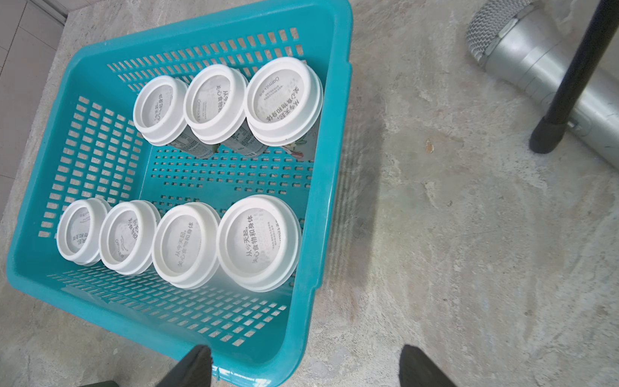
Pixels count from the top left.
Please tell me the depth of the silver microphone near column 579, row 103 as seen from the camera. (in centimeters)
18.8 centimeters
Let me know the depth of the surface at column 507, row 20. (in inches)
8.2 inches
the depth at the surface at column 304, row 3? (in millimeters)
204 millimeters
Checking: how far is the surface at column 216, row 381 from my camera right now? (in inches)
10.3 inches
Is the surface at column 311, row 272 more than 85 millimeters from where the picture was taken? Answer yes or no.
yes
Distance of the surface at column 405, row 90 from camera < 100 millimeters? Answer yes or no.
no
